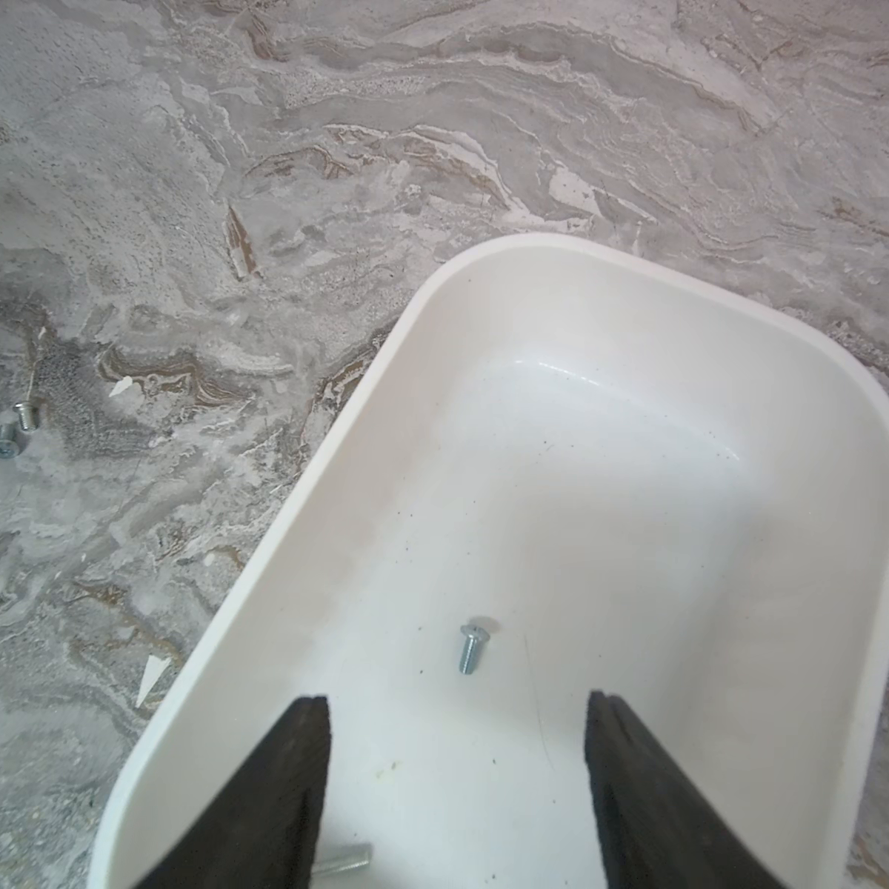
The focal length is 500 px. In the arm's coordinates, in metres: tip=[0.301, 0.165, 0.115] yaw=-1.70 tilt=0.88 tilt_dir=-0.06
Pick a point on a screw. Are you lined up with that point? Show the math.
Screw: at (477, 637)
Where the gripper would land if lowered straight down: (488, 695)
Gap right in the picture ≈ -0.004 m
Gap up in the picture ≈ 0.020 m
Picture right, in the arm's axes = (cos(yaw), sin(yaw)) = (cos(-1.70), sin(-1.70)) = (-0.129, -0.992)
Picture up, in the arm's axes = (-sin(yaw), cos(yaw)) = (0.992, -0.129)
Move = gap right · picture right + gap up · picture up = -0.004 · (-0.129, -0.992) + 0.020 · (0.992, -0.129) = (0.020, 0.001) m
Goal = tip + move = (0.301, 0.165) + (0.020, 0.001) = (0.321, 0.166) m
Distance to move = √(0.020² + 0.001²) = 0.02002 m
Lined up (within 0.02 m)? 0.02002 ≥ 0.02, so no
